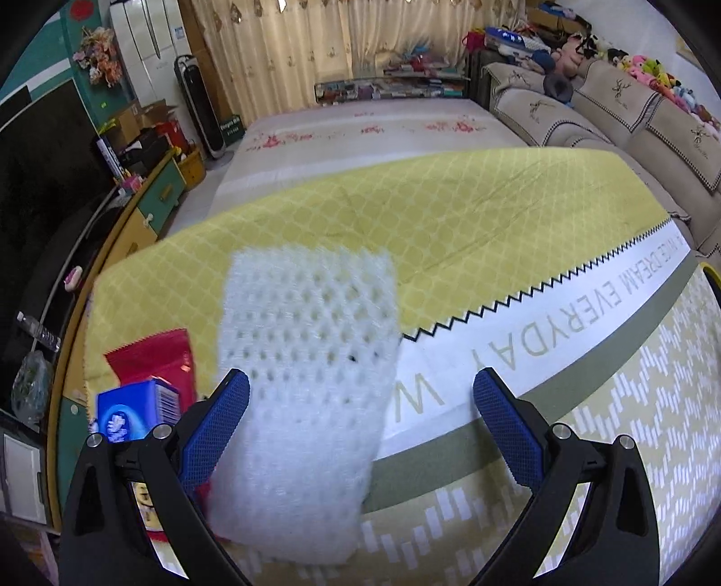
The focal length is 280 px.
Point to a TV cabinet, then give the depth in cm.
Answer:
[148, 208], 117.6 cm

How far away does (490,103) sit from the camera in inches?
59.01

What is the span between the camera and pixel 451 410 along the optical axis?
115 millimetres

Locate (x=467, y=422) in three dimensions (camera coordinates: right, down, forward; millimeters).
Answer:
(51, 58, 113)

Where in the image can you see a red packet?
(152, 360)

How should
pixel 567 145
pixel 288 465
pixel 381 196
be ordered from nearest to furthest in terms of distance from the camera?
pixel 288 465, pixel 381 196, pixel 567 145

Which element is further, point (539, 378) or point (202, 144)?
point (202, 144)

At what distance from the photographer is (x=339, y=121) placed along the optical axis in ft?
5.114

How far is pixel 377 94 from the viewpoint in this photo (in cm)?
176.3

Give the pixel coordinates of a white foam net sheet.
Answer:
(307,397)

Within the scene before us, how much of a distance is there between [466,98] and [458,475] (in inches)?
100.48

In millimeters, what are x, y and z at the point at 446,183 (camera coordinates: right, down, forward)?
(60, -77, 169)

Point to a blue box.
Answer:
(130, 409)

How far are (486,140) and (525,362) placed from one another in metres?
1.666

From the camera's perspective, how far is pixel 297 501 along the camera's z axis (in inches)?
3.62

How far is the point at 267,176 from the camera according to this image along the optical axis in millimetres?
1240

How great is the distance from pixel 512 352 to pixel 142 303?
0.227 m

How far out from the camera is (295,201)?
0.169 metres

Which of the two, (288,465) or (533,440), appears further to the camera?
(288,465)

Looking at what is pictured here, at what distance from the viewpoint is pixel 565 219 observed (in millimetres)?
165

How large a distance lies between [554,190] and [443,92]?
7.486ft
